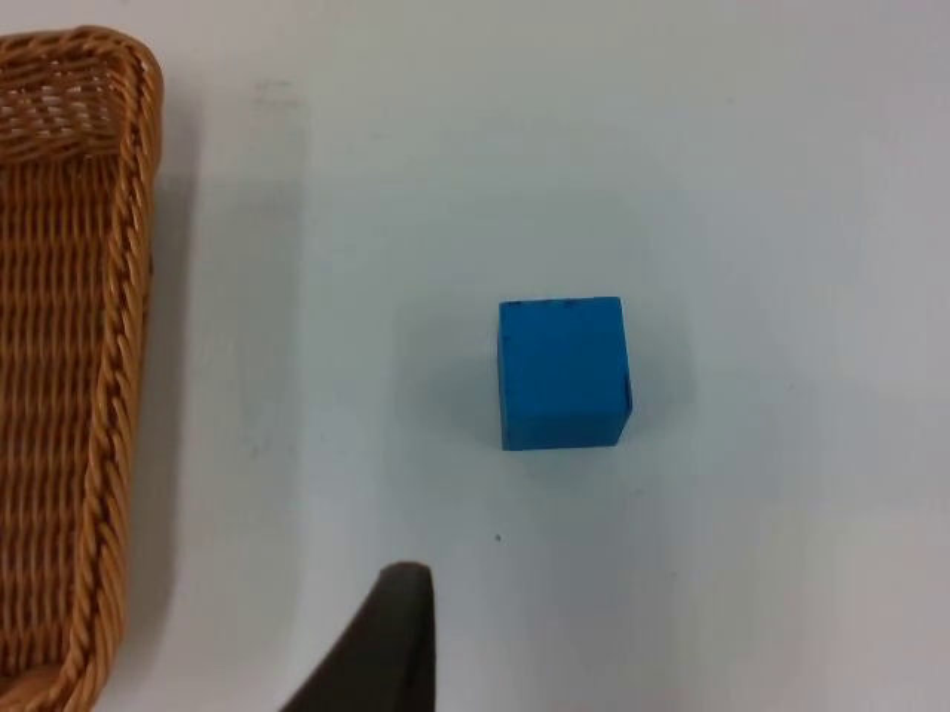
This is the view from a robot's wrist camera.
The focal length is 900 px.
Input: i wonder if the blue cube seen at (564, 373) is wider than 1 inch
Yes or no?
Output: yes
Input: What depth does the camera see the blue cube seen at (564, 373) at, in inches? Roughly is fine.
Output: Looks like 14 inches.
